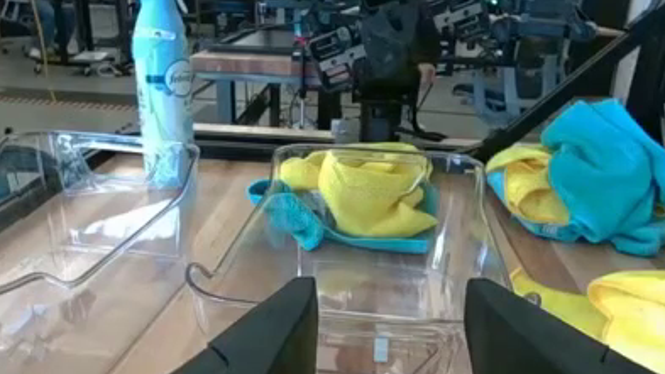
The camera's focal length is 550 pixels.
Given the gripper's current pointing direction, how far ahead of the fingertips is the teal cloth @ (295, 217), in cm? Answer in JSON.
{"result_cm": 37.2}
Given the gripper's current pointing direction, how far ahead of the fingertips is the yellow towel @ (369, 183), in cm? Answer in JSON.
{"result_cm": 41.5}
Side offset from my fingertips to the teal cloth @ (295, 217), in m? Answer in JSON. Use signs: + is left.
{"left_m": 0.061}
